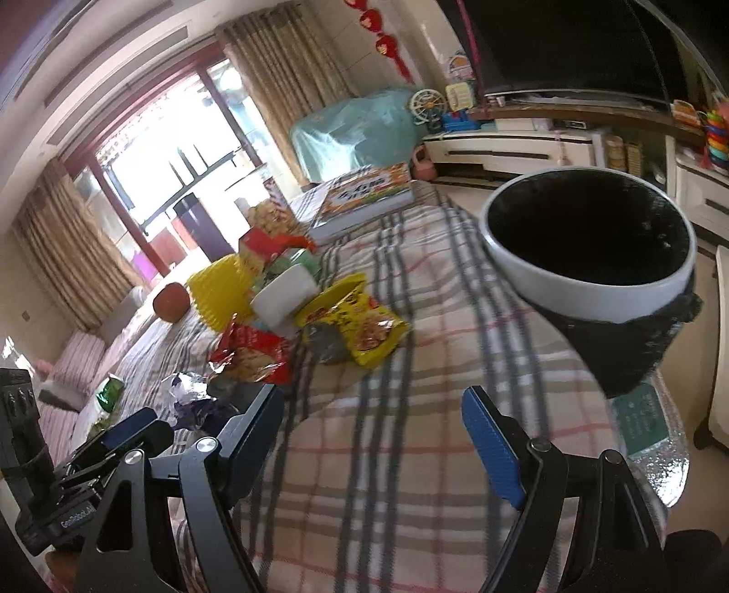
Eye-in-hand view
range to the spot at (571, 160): 87 centimetres
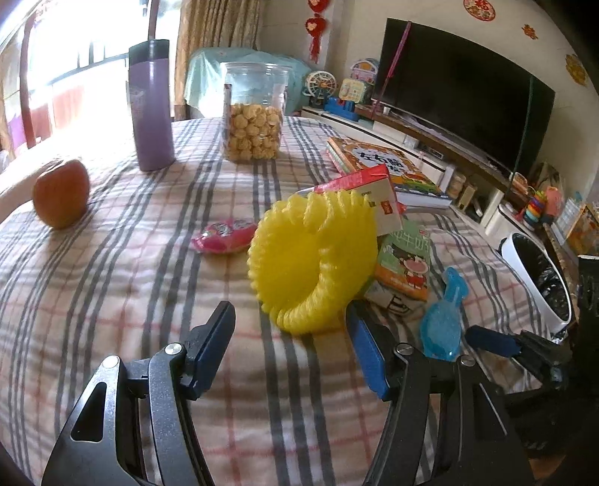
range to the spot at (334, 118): 145 centimetres
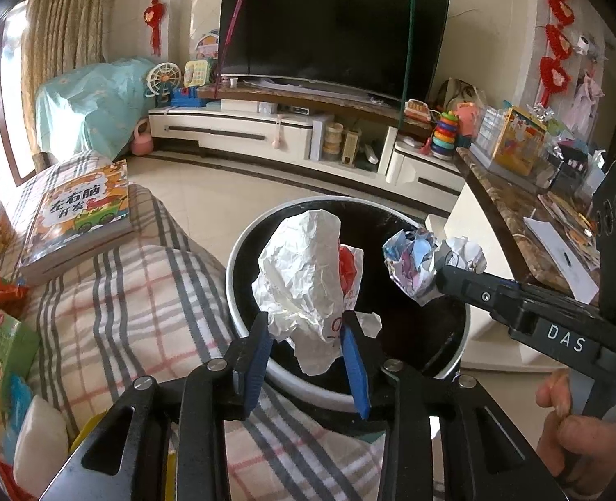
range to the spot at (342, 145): 123 centimetres
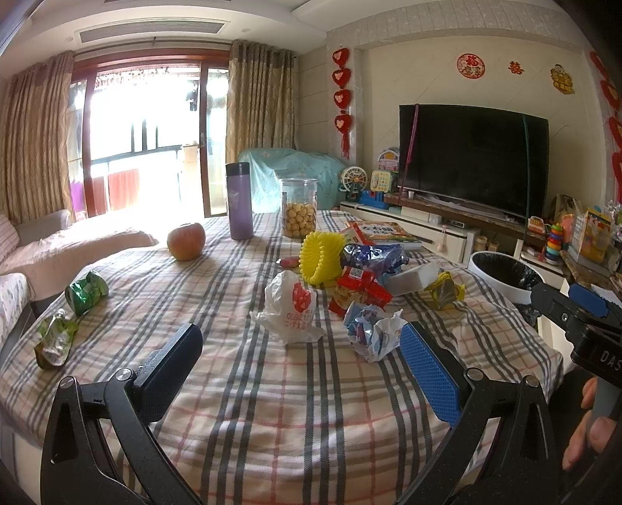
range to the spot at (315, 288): 37 centimetres
